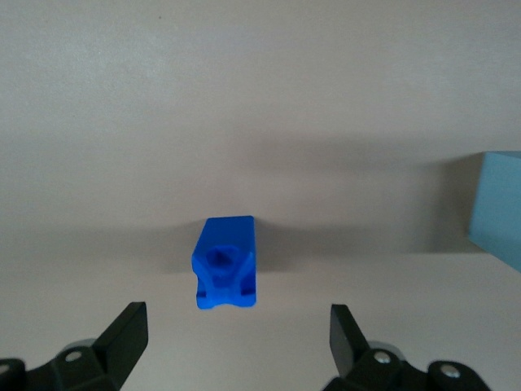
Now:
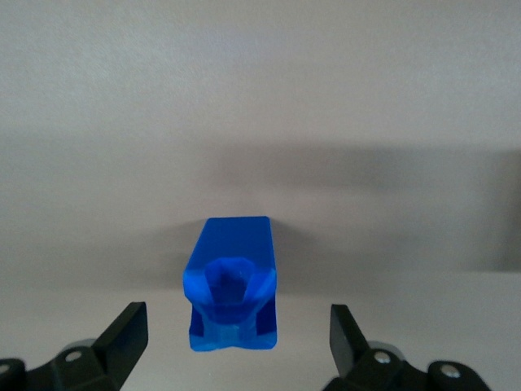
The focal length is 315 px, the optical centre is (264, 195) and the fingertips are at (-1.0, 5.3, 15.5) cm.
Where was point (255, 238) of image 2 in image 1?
[242, 232]
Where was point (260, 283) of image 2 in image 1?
[243, 262]
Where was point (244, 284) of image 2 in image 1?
[232, 263]
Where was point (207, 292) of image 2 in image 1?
[208, 268]
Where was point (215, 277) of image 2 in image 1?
[213, 258]
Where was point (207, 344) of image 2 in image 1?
[209, 303]
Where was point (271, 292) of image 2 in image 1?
[250, 267]
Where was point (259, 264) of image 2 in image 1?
[243, 249]
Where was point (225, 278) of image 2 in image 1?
[220, 259]
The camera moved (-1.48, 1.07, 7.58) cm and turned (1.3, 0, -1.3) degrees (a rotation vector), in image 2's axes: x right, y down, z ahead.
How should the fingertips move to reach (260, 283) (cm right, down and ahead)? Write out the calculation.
Same point in image 1: (243, 262)
Lens distortion: small
Corrected for the turn = (243, 262) rotated by (-1.3, 0, 1.3) degrees = (241, 269)
Shift in x = 241 − 260 = -19 px
Pixels from centre = 241 − 264 = -23 px
Depth = (focal length × move right − pixels from centre × move ahead) ÷ shift = (315 × (-1.48) − (-23) × 7.58) ÷ (-19) = (-466.2 − (-174.34)) ÷ (-19) = -291.86 ÷ (-19) = 15.4 cm
Right of the camera = (x − centre x) × depth ÷ focal length = (260 − 264) × 15.4 ÷ 315 = -0.2 cm
Down from the camera = (y − centre y) × depth ÷ focal length = (283 − 195) × 15.4 ÷ 315 = 4.3 cm
From the fingertips = (right, down, depth) − fingertips = (-0.2, 4.3, 15.4) − (-1.0, 5.3, 15.5) = (0.8, -1.0, -0.1) cm
Is that point where the fingertips would close? maybe
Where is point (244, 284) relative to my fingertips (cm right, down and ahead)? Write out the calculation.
Same point in image 1: (232, 263)
Lens distortion: small
Corrected for the turn = (232, 263) rotated by (-1.3, 0, 1.3) degrees = (230, 270)
Shift in x = 230 − 244 = -14 px
Pixels from centre = 230 − 264 = -34 px
Depth = (focal length × move right − pixels from centre × move ahead) ÷ shift = (315 × (-1.48) − (-34) × 7.58) ÷ (-14) = (-466.2 − (-257.72)) ÷ (-14) = -208.48 ÷ (-14) = 14.9 cm
Right of the camera = (x − centre x) × depth ÷ focal length = (244 − 264) × 14.9 ÷ 315 = -0.9 cm
Down from the camera = (y − centre y) × depth ÷ focal length = (284 − 195) × 14.9 ÷ 315 = 4.2 cm
From the fingertips = (right, down, depth) − fingertips = (-0.9, 4.2, 14.9) − (-1.0, 5.3, 15.5) = (0.1, -1.1, -0.6) cm
Is that point where the fingertips would close? maybe
